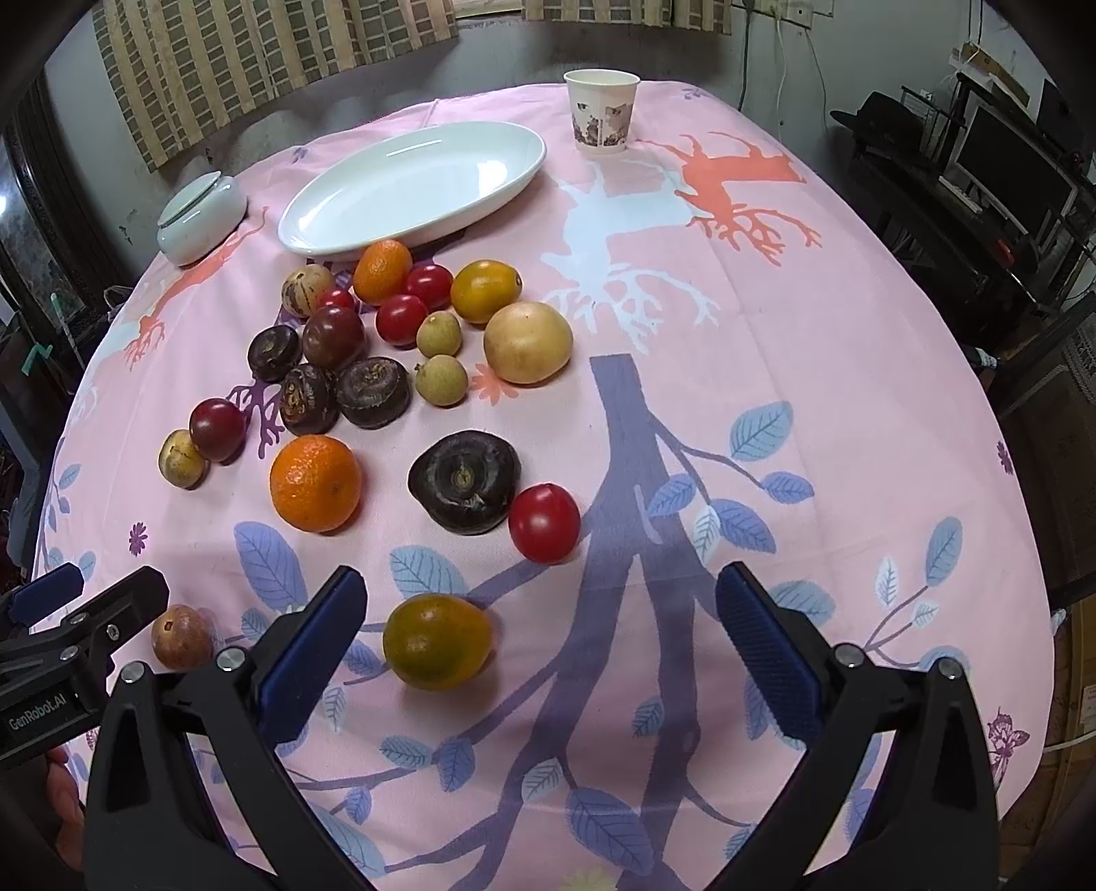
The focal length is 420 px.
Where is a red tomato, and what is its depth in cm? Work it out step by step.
Pixel: (545, 523)
Edges: (532, 486), (558, 563)
Span in the image = √((558 − 532)² + (563 − 486)²) = 81 px
Real span ≈ 3.3 cm
Depth = focal length × real span ÷ span in the image = 420 × 3.3 ÷ 81 = 17.1 cm
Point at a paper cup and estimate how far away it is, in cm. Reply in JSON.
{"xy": [601, 110], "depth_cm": 29.5}
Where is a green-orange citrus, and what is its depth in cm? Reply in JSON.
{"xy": [437, 641], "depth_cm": 13.6}
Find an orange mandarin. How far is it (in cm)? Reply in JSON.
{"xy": [316, 484], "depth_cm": 16.6}
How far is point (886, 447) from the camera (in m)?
0.177
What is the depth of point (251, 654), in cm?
6.4
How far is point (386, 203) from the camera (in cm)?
32.8
